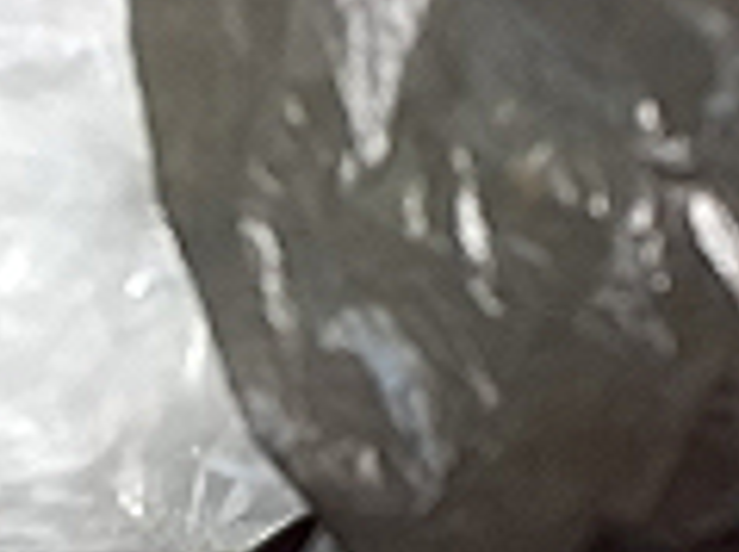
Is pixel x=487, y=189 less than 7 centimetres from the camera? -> nope
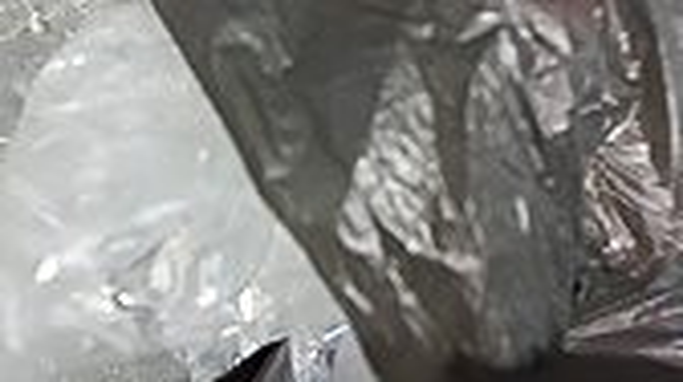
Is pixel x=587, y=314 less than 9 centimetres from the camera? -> nope
